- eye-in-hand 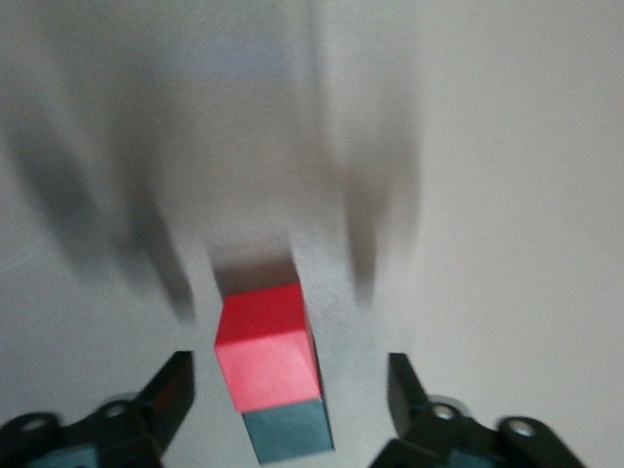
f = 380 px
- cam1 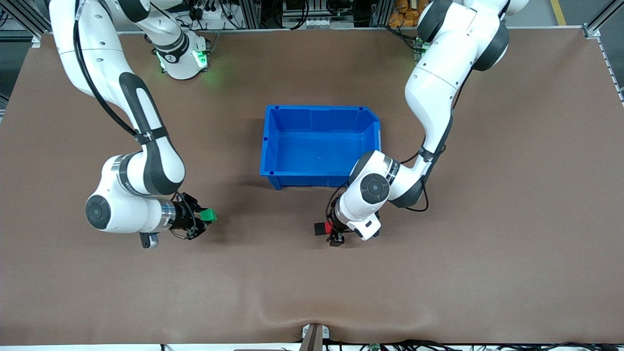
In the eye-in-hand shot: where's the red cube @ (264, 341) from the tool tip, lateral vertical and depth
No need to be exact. Move the gripper 7 millimetres to the left, 29 millimetres up and 30 millimetres back.
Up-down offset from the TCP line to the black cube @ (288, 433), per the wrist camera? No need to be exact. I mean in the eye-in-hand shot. Should be 12 millimetres down.
